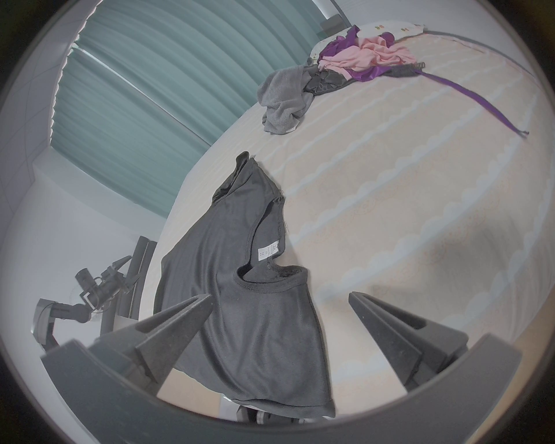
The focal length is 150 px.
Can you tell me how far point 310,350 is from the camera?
0.364ft

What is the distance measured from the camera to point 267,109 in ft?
1.123

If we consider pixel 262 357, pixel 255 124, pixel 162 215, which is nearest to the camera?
pixel 262 357

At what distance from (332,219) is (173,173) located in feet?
7.039

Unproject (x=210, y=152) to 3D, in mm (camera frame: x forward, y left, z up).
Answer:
(1041, 522, 546)

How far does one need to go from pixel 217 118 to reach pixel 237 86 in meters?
0.379

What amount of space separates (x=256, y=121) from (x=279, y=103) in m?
0.361

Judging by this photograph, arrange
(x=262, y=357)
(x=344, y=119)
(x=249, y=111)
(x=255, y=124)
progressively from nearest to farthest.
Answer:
1. (x=262, y=357)
2. (x=344, y=119)
3. (x=255, y=124)
4. (x=249, y=111)

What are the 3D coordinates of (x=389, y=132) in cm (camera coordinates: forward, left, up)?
(15.9, -15.8, 12.6)

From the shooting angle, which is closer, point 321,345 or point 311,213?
point 321,345

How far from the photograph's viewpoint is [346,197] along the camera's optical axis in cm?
16.6

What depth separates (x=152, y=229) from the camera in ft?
6.579

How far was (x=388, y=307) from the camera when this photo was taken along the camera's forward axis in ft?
0.200

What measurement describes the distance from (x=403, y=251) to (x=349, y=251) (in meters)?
0.051

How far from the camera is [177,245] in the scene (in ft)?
1.569

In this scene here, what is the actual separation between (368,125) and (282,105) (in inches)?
8.05

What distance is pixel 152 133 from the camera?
3.935 feet

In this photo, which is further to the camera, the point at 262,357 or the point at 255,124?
the point at 255,124

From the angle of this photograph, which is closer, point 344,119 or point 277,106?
point 344,119

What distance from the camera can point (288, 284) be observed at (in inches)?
6.16

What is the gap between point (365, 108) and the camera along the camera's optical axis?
207mm

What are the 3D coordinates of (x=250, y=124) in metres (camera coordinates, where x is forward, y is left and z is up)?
(0.624, 0.124, 0.461)

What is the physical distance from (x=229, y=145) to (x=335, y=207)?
0.688m
